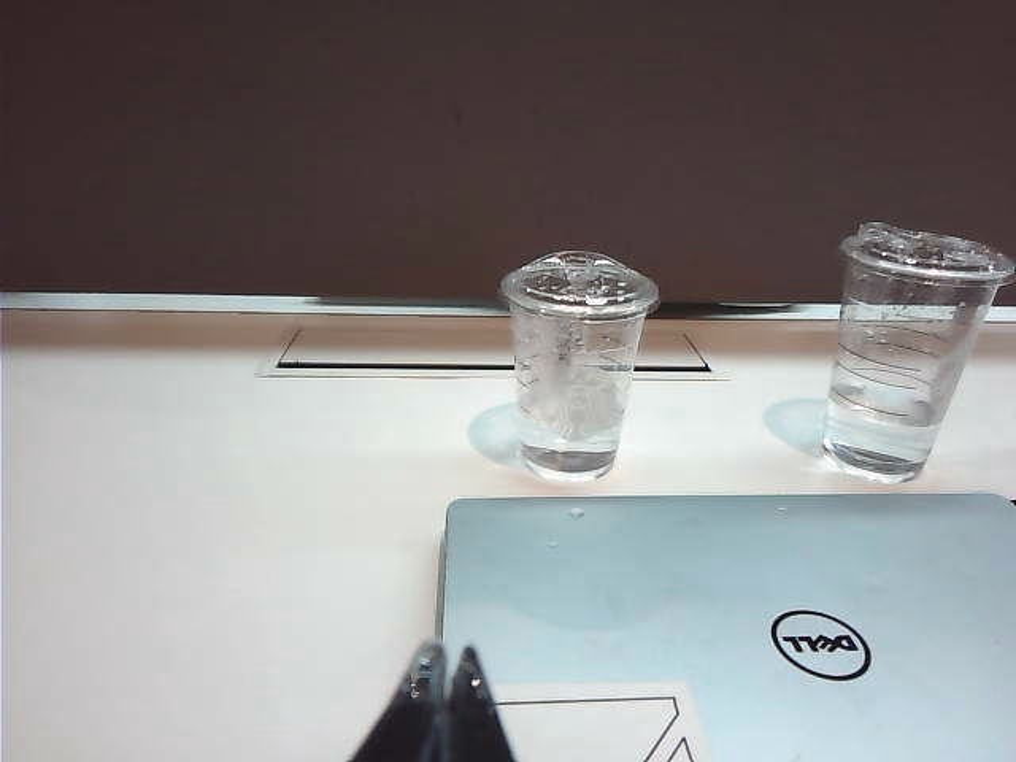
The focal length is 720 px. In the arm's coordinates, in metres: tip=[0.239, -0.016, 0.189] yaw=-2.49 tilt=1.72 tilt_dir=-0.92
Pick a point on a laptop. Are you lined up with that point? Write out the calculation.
Laptop: pixel (746, 627)
Where the gripper would land if it went straight down: below the picture
Error right in the picture ≈ 0.110 m
Error up in the picture ≈ 0.187 m
Picture right, in the arm's axes = (cos(yaw), sin(yaw)) = (cos(-2.49), sin(-2.49)) = (-0.795, -0.606)
Picture up, in the arm's axes = (-sin(yaw), cos(yaw)) = (0.606, -0.795)
Move = error right × picture right + error up × picture up = 0.110 × (-0.795, -0.606) + 0.187 × (0.606, -0.795) = (0.026, -0.215) m
Goal = tip + move = (0.239, -0.016) + (0.026, -0.215) = (0.265, -0.231) m
Length of the move = √(0.026² + (-0.215)²) = 0.217 m
Lined up (within 0.02 m)? 0.217 ≥ 0.02, so no
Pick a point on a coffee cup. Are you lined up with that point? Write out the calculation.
Coffee cup: pixel (580, 386)
Where the gripper would land if it went straight down: below the picture
Error right in the picture ≈ 0.043 m
Error up in the picture ≈ 0.322 m
Picture right, in the arm's axes = (cos(yaw), sin(yaw)) = (cos(-2.49), sin(-2.49)) = (-0.795, -0.606)
Picture up, in the arm's axes = (-sin(yaw), cos(yaw)) = (0.606, -0.795)
Move = error right × picture right + error up × picture up = 0.043 × (-0.795, -0.606) + 0.322 × (0.606, -0.795) = (0.161, -0.282) m
Goal = tip + move = (0.239, -0.016) + (0.161, -0.282) = (0.400, -0.298) m
Length of the move = √(0.161² + (-0.282)²) = 0.325 m
Lined up (within 0.02 m)? 0.325 ≥ 0.02, so no
